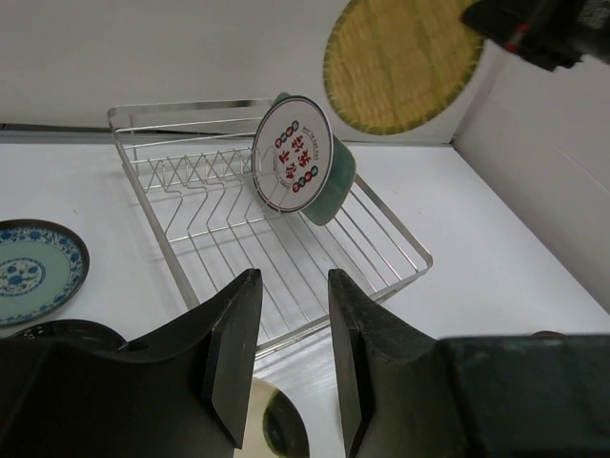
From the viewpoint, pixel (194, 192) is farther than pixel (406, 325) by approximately 52 cm.
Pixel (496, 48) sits 85 cm from the camera.
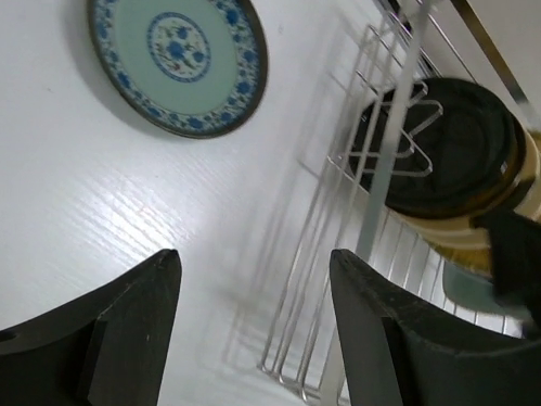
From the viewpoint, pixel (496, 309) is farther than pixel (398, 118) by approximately 13 cm.
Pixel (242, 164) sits 36 cm from the camera.
